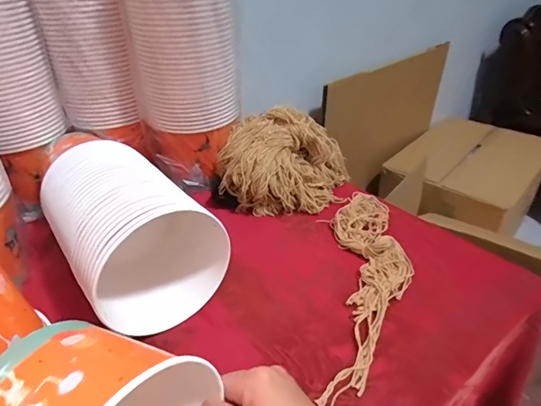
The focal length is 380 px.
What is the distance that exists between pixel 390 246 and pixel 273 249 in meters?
0.172

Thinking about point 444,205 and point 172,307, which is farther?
point 444,205

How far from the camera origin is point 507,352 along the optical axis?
0.477 metres

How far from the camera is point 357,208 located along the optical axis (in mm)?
643

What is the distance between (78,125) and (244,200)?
32.1cm

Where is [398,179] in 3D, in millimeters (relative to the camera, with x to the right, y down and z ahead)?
(495, -89, 1479)

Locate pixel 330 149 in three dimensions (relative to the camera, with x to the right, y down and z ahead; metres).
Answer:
(0.110, -0.098, 0.702)

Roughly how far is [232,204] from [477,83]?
6.261 ft

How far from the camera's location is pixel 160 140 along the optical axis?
661 millimetres

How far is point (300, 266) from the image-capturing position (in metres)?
0.558

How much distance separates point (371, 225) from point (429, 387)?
26.6cm

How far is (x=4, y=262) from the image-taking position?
0.485 meters

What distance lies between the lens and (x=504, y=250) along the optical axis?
1.071 metres

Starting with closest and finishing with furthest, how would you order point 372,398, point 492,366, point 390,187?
point 372,398 → point 492,366 → point 390,187

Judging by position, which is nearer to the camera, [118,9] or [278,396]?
[278,396]

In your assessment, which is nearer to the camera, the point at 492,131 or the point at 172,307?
the point at 172,307

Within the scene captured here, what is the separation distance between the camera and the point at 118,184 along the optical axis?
0.480m

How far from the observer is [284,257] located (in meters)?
0.576

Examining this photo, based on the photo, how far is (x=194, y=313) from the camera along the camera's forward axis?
18.73 inches

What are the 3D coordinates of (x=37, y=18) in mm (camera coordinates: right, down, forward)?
(-359, -284, 582)

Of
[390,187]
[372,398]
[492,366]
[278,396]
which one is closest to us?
[278,396]

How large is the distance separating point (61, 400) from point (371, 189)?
145.6 centimetres

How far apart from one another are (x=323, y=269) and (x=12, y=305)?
0.374 m
